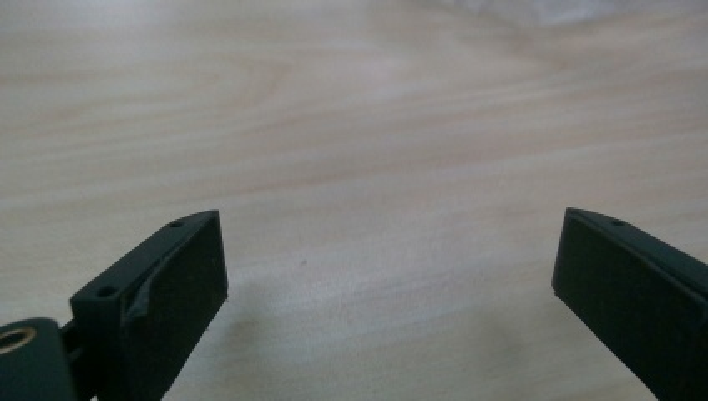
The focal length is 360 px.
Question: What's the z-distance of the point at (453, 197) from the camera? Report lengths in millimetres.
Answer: 139 mm

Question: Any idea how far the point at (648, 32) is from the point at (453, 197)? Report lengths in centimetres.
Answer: 17.0 cm

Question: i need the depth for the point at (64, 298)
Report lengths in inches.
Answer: 4.4 in

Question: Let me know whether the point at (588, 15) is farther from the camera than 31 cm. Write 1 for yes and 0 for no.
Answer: 0

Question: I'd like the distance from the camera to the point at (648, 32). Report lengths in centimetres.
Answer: 20.2 cm

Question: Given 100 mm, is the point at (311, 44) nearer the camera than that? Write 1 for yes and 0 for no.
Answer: 0

